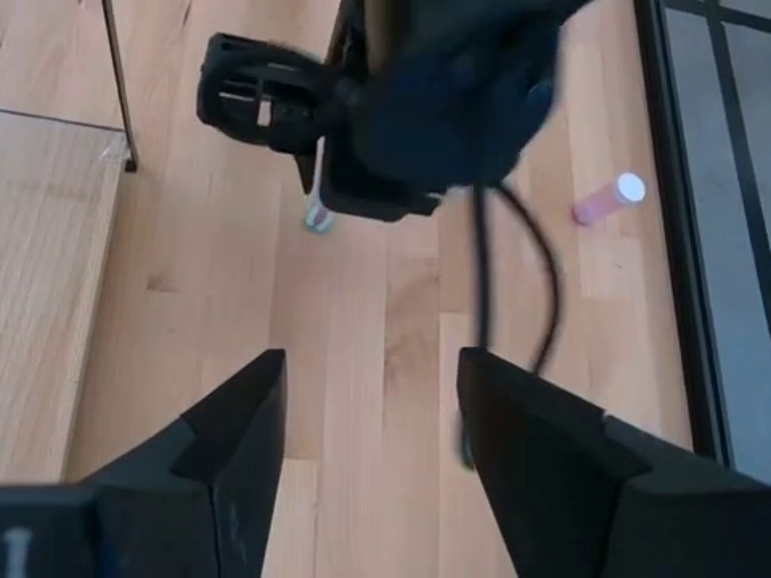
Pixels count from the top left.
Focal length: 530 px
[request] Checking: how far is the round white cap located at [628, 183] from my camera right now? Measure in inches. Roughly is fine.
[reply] 17
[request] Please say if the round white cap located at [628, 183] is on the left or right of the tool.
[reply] right
